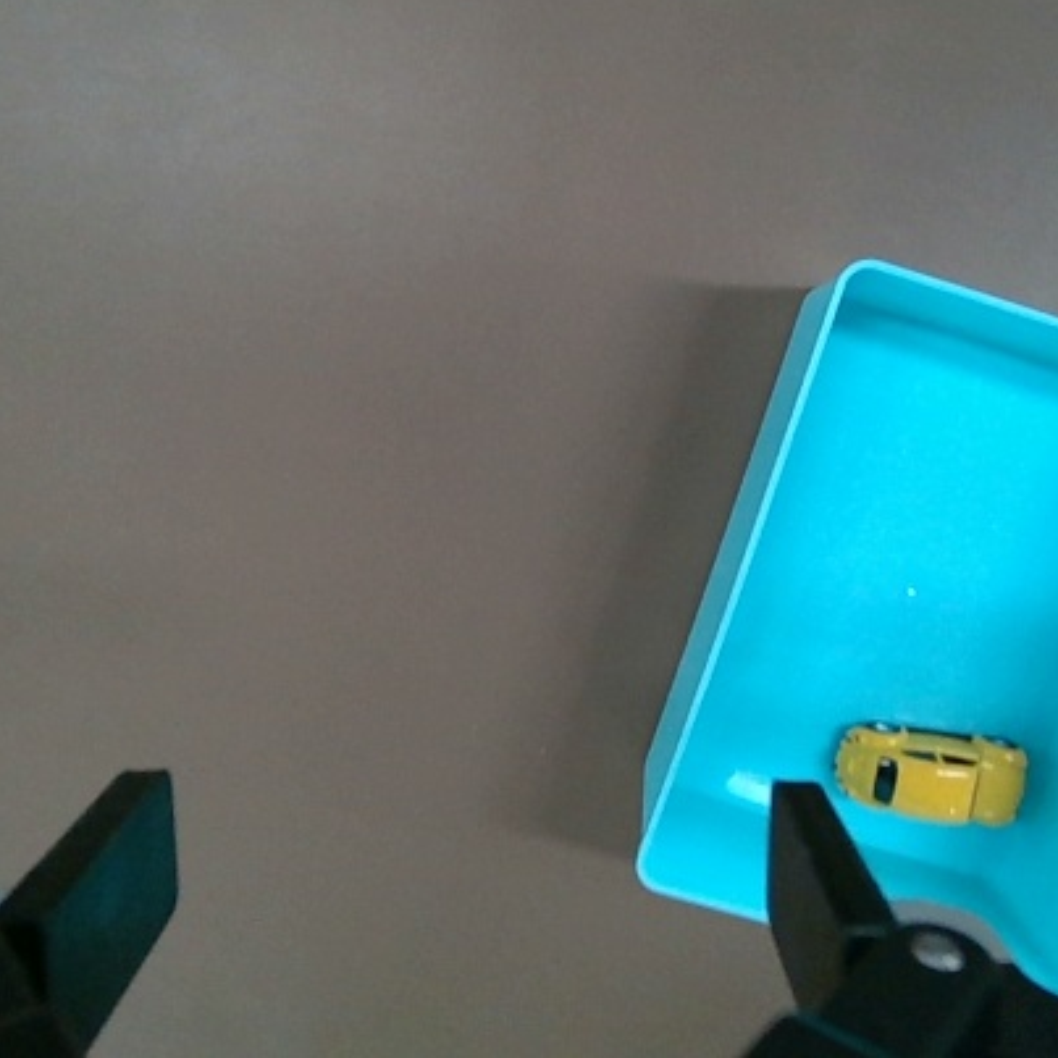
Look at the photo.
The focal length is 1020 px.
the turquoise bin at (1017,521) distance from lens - 566 millimeters
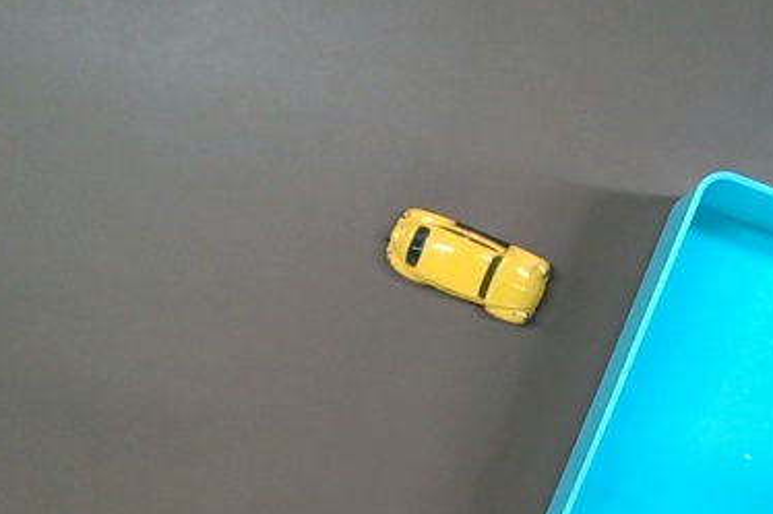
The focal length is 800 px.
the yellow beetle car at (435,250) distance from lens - 510 millimeters
